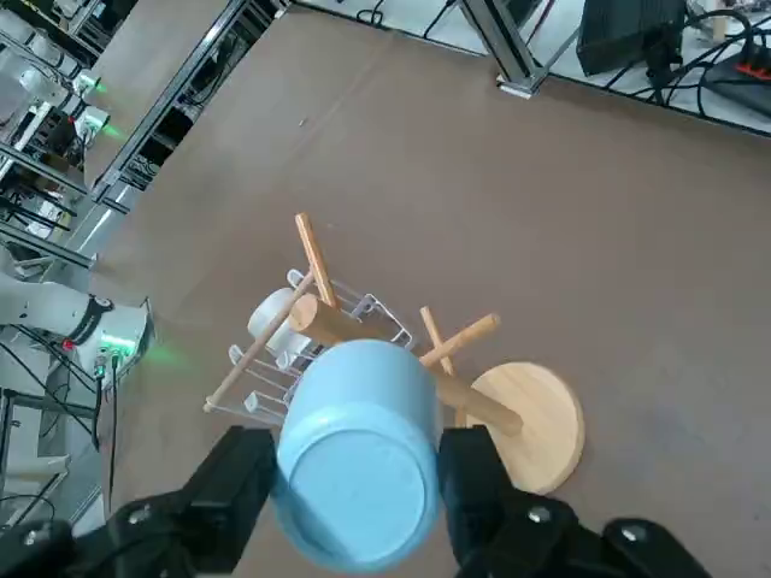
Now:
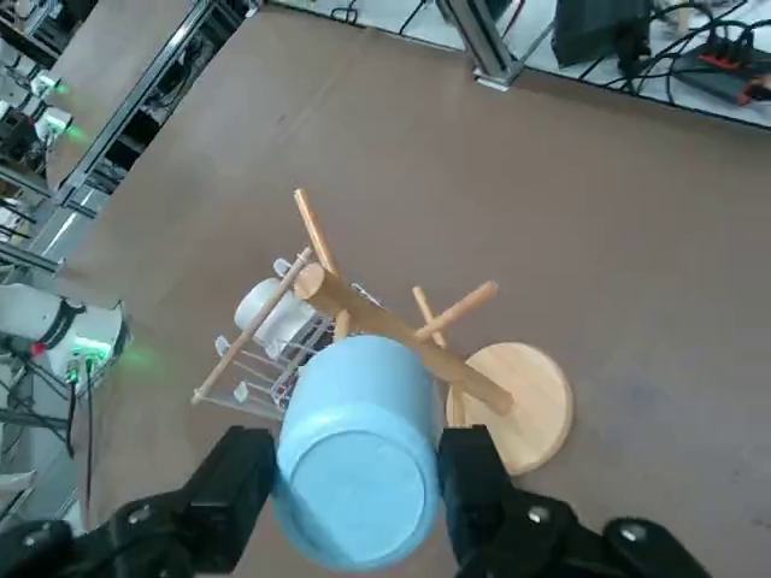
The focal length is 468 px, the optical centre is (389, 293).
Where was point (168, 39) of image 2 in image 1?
[201, 37]
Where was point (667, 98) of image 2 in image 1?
[698, 109]
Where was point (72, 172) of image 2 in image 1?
[107, 170]
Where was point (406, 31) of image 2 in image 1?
[430, 35]
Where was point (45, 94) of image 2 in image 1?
[85, 93]
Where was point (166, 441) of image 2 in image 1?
[184, 440]
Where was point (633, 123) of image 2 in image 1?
[659, 136]
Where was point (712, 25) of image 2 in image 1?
[748, 34]
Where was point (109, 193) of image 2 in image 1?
[142, 189]
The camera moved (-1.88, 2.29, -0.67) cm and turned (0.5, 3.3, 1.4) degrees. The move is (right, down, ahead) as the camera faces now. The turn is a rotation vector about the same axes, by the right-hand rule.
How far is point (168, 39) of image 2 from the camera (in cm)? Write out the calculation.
Same point in image 1: (201, 37)
Lens distortion: small
With the camera's turn undone = (201, 37) rotated by (-0.5, -3.3, -1.4) degrees = (164, 41)
Shift in x = 164 - 168 = -4 px, too small to triangulate
Depth ≈ 208.3 cm
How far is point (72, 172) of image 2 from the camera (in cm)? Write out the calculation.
Same point in image 1: (107, 170)
Lens distortion: small
With the camera's turn undone = (107, 170) rotated by (-0.5, -3.3, -1.4) degrees = (67, 177)
Shift in x = 67 - 72 = -5 px, too small to triangulate
Depth ≈ 212.0 cm
